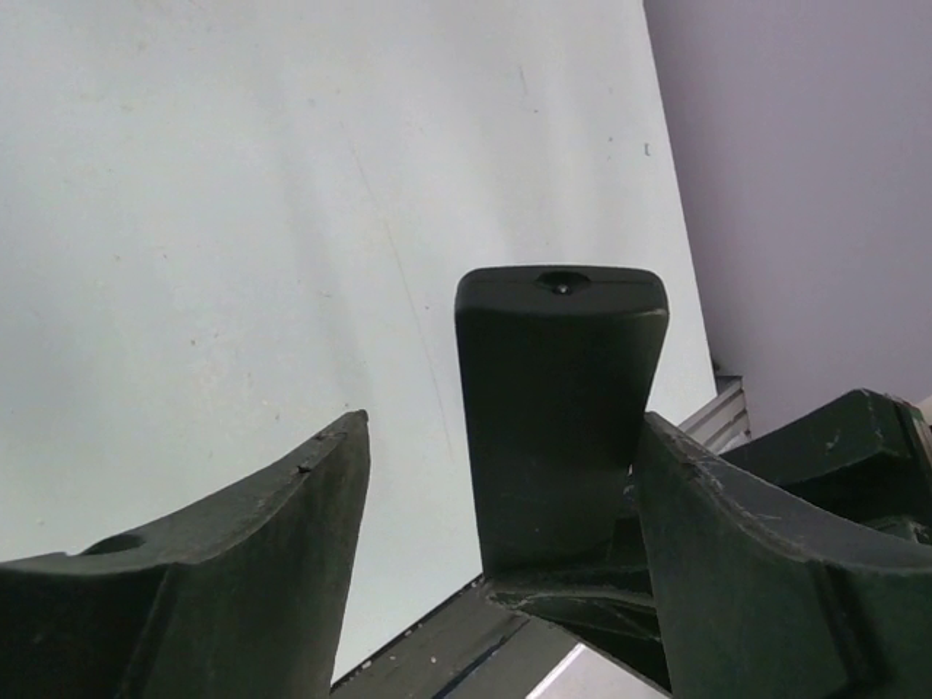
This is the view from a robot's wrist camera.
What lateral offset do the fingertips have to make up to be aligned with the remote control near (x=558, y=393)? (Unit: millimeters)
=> right: 12 mm
